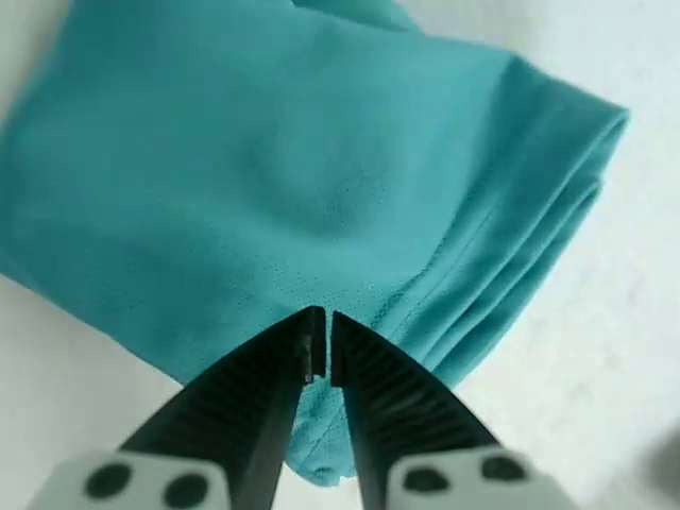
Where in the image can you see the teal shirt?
(267,181)

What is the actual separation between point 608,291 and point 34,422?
0.235 meters

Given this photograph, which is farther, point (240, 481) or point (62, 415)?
point (62, 415)

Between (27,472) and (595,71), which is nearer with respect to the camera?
(595,71)

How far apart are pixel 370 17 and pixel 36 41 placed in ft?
0.356

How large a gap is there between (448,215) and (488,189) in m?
0.016

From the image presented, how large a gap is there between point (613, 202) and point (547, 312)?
0.151ft

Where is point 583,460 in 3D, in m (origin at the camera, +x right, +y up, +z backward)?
(0.098, -0.087, -0.203)

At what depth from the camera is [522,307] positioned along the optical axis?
7.01 inches

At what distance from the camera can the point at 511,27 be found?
154 millimetres

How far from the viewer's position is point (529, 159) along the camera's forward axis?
16.0cm

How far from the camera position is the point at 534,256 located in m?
0.169

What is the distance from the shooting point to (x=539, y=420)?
0.646 ft

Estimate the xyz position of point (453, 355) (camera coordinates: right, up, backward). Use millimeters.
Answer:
(39, -39, -185)

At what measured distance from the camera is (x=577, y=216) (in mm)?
168

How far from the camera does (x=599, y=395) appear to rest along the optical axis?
0.633 ft

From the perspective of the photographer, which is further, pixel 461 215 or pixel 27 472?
pixel 27 472

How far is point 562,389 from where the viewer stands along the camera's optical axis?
192 millimetres
